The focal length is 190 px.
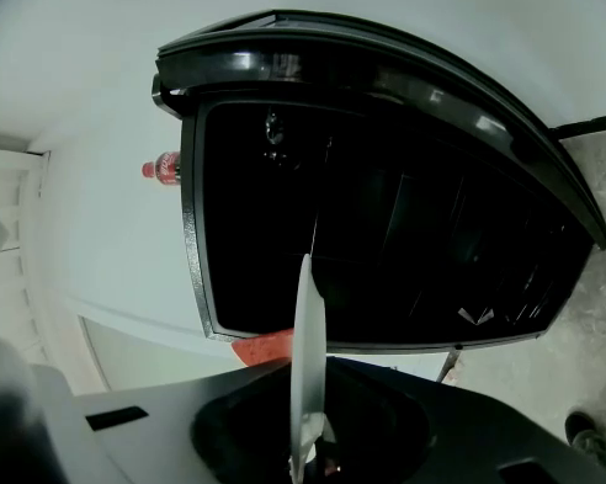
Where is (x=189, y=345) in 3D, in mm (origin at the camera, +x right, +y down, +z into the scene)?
(-524, 449, 694)

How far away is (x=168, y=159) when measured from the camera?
0.284 meters

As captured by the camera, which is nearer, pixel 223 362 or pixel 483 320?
pixel 483 320

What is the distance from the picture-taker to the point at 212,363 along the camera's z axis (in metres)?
0.708

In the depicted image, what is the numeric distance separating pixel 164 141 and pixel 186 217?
523 millimetres

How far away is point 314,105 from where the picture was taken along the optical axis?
0.587ft

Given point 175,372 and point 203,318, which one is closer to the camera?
point 203,318

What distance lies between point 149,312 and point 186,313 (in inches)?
8.35

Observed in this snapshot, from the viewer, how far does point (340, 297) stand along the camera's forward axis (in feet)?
1.313

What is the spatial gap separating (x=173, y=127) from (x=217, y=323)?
0.626 meters

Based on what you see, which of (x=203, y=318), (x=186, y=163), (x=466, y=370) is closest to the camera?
(x=186, y=163)

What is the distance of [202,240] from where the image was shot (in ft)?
0.774

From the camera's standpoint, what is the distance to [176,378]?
745 mm

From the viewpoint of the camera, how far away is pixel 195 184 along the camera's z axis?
0.213 m

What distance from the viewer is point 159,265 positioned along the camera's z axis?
2.038ft

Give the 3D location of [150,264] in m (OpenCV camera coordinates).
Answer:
(-0.597, 0.070, 0.621)

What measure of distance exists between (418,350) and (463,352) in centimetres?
79.6

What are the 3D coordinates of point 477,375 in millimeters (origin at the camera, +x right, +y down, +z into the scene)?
(841, 616, 538)

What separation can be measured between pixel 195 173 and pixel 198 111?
0.074m

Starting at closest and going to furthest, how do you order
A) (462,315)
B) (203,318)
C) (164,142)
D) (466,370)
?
(203,318) < (462,315) < (164,142) < (466,370)

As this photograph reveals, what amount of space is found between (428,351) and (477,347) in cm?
15.9

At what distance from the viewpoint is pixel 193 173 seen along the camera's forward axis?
20.9 cm

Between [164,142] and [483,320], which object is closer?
[483,320]
